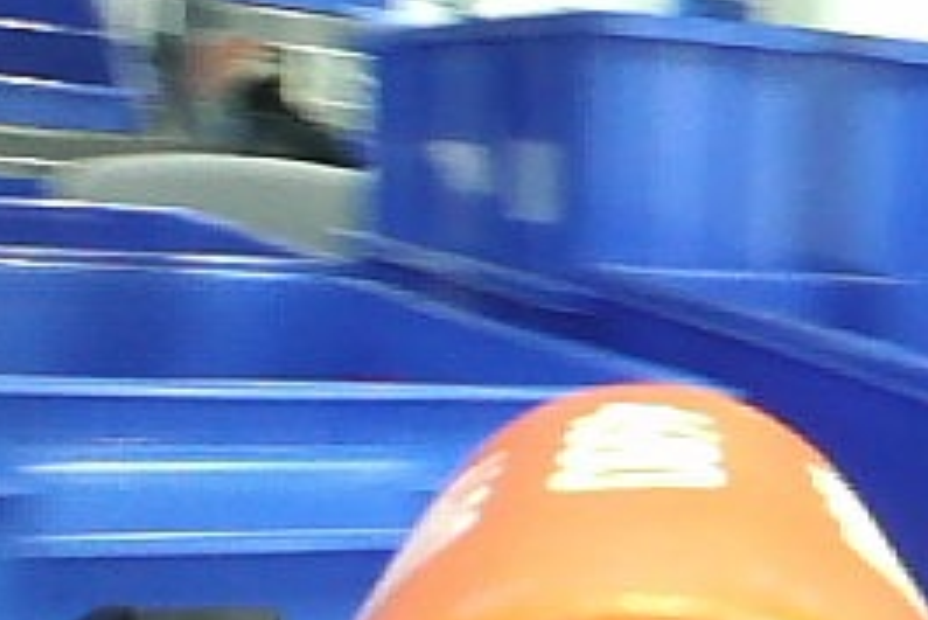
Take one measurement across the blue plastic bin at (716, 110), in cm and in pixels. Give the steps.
Physical size: about 14.9 cm
Edges: (716, 22), (716, 267)
Size in pixels = 267 - 22 = 245 px
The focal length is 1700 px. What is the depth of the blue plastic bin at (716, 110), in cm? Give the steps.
Distance from the camera = focal length * physical size / size in pixels = 1700 * 14.9 / 245 = 103.4 cm
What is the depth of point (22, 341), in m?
0.874
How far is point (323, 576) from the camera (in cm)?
47.7
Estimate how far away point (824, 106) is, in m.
1.049
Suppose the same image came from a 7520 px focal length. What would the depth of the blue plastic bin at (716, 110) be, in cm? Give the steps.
Distance from the camera = focal length * physical size / size in pixels = 7520 * 14.9 / 245 = 457.3 cm
